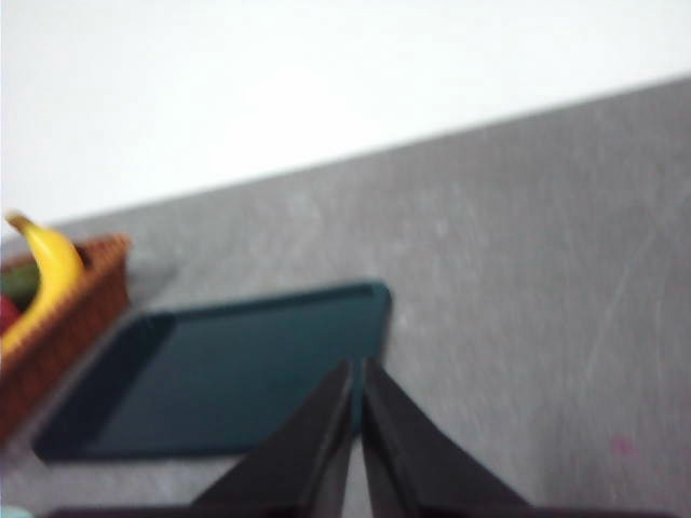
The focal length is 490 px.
Question: Camera-to-spot at (393, 469) range, in mm? A rough figure will do. Digits only.
Answer: 77

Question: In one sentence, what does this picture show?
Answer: A dark, shallow tray sits on a grey speckled surface beside a brown basket holding a yellow banana and other items, with dark gripper fingers at the bottom edge.

Question: Measure how far the spot at (636, 163) and the spot at (393, 469) are from each other. (Unit: mm) A rough figure will do. Digits only.
Answer: 483

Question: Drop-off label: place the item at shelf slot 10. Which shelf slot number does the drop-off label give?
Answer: Slot 10

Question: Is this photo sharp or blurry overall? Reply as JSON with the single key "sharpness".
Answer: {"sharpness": "blurry"}

Question: How much distance separates the camera from the tray near (228, 378), in mm? A rough figure will do. Digits only.
Answer: 368

